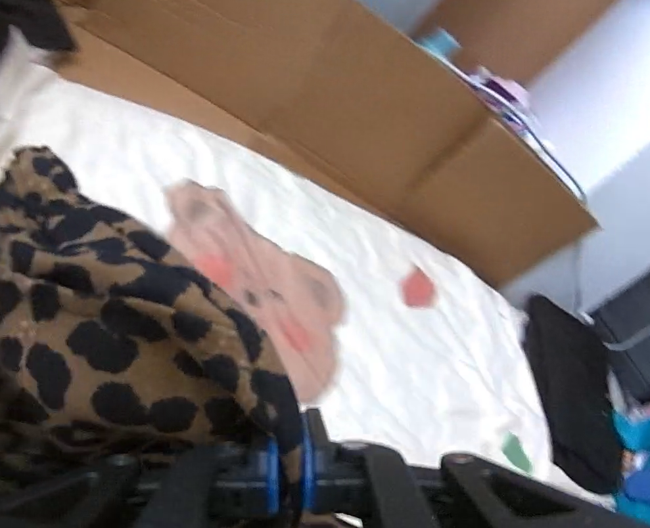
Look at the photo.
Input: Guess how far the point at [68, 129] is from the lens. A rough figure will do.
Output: 17 inches
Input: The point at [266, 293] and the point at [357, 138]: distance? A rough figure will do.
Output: 13 inches
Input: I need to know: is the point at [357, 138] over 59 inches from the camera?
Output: No
